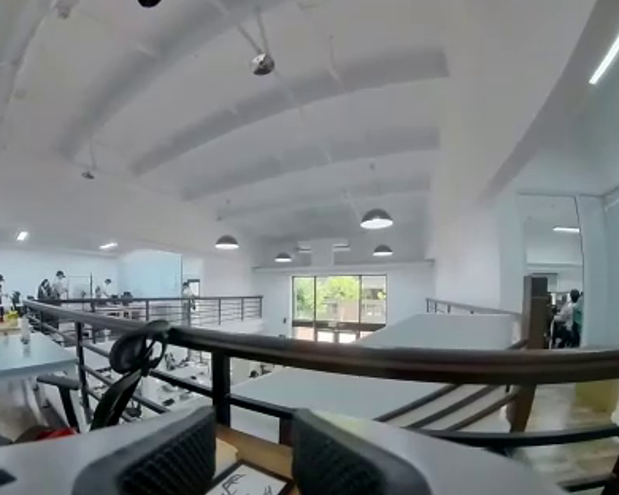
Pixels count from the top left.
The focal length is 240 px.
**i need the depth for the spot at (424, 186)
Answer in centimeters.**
531.6 centimeters.

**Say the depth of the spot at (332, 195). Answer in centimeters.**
583.4 centimeters.

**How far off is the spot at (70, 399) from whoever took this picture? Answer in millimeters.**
636 millimeters.

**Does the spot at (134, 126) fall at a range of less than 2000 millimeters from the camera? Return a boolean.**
False

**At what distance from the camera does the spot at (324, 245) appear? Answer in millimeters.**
6287 millimeters.

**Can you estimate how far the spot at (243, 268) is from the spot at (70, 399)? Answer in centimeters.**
536.0 centimeters.

